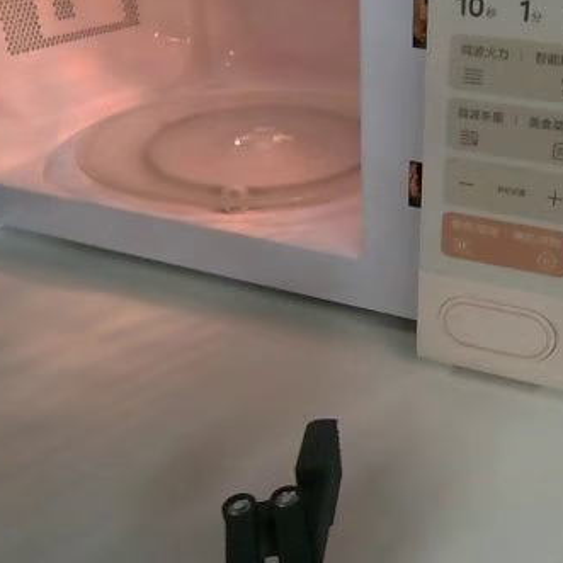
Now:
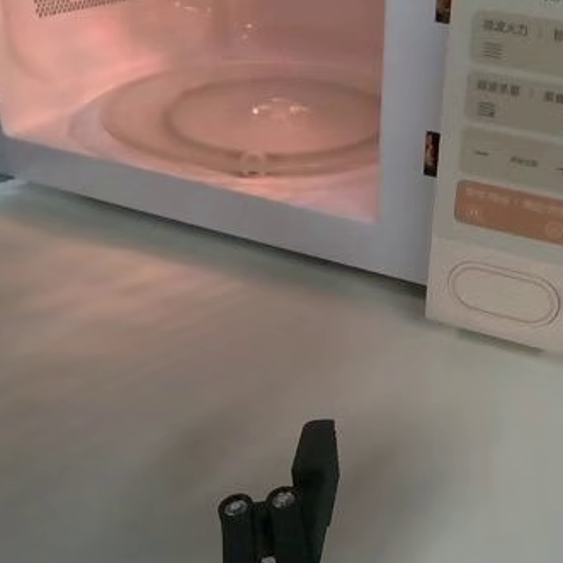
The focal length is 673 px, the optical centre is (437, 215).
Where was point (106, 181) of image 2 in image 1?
[83, 222]
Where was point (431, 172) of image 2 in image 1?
[415, 203]
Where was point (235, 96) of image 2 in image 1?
[217, 127]
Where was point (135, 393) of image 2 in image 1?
[112, 451]
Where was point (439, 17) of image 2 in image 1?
[416, 43]
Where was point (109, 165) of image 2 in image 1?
[85, 206]
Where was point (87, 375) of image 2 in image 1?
[61, 433]
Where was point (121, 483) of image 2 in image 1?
[95, 554]
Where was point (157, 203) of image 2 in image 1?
[136, 243]
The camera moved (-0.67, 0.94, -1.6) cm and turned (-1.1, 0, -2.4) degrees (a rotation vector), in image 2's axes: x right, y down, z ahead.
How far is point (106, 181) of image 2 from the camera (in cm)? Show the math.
In image 1: (83, 222)
Lens distortion: small
With the camera's turn undone = (83, 222) rotated by (1.1, 0, 2.4) degrees = (83, 194)
Shift in x = 83 - 106 = -23 px
Pixels from centre = 83 - 437 = -354 px
Depth = (focal length * move right - pixels from centre * move ahead) / shift = (673 * (-0.67) - (-354) * (-1.6)) / (-23) = (-450.91 - 566.4) / (-23) = -1017.31 / (-23) = 44.2 cm
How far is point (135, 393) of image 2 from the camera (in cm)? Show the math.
In image 1: (112, 451)
Lens distortion: small
With the camera's turn undone = (112, 451) rotated by (1.1, 0, 2.4) degrees = (105, 423)
Shift in x = 105 - 135 = -30 px
Pixels from centre = 105 - 437 = -332 px
Depth = (focal length * move right - pixels from centre * move ahead) / shift = (673 * (-0.67) - (-332) * (-1.6)) / (-30) = (-450.91 - 531.2) / (-30) = -982.11 / (-30) = 32.7 cm
